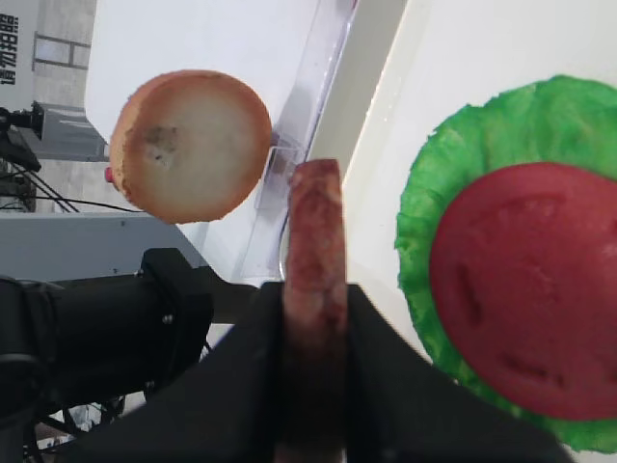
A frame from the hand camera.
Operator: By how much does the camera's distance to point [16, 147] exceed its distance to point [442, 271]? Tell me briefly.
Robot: 84.9 cm more distance.
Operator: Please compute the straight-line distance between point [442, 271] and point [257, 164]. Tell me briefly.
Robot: It comes to 15.8 cm.
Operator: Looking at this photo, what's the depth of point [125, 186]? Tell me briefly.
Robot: Approximately 25.8 cm.
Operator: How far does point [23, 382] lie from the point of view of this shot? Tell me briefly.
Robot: Roughly 33.6 cm.
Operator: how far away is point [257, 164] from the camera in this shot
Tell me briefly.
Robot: That's 30.3 cm.
